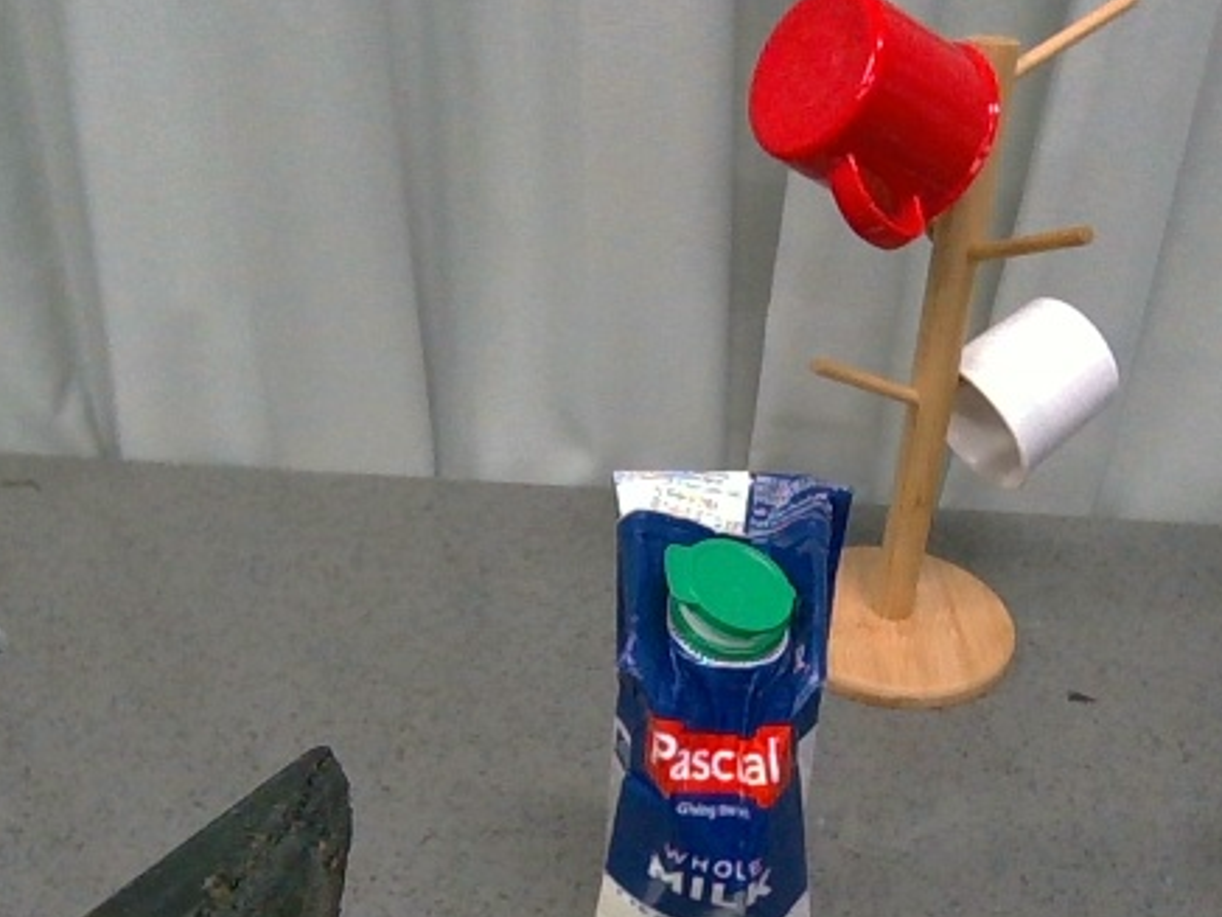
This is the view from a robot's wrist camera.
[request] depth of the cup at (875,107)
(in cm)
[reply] It's about 39.1 cm away.
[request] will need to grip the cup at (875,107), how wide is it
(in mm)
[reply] I'd put it at 92 mm.
